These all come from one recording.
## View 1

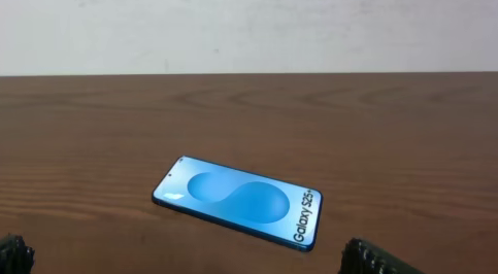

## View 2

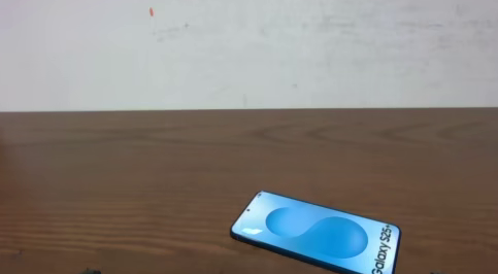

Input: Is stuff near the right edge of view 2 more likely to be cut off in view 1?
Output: No.
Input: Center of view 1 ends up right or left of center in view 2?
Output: Right.
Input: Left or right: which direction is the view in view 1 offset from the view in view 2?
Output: Right.
